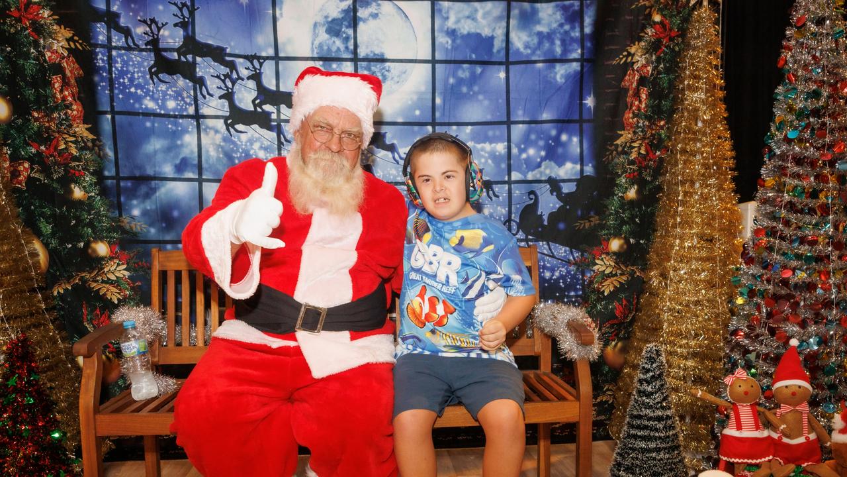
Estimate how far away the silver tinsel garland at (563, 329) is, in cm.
259.4
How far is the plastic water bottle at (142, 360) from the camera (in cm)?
251.8
